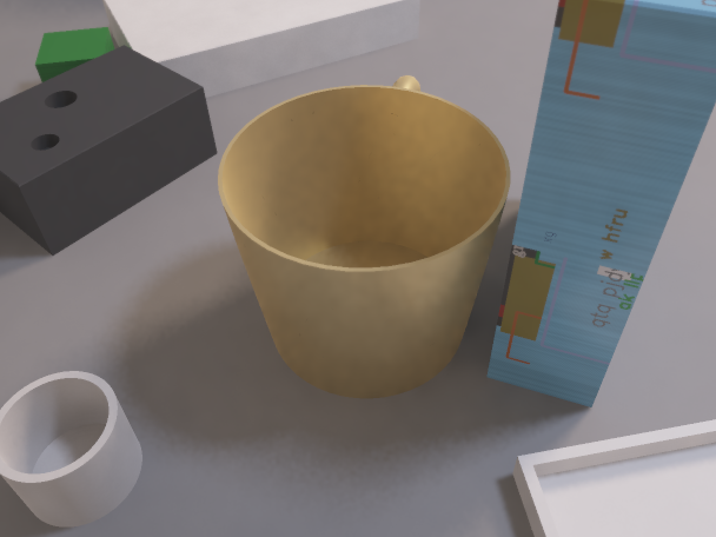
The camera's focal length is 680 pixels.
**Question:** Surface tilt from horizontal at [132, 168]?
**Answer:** ~90°

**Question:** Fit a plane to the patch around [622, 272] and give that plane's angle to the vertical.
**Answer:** ~0°

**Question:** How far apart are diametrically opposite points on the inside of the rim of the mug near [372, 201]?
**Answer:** ~9.1 cm

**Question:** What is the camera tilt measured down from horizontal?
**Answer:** ~48°

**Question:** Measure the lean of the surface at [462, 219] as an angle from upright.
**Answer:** ~6°

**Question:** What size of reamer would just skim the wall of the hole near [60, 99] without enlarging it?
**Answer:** ~1.4 cm

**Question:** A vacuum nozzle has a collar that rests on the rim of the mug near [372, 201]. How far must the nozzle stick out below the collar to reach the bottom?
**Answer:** ~7.4 cm

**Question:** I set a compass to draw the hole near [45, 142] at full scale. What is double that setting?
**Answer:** ~1.2 cm

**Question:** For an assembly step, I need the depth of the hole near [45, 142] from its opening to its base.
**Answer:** ~0.7 cm

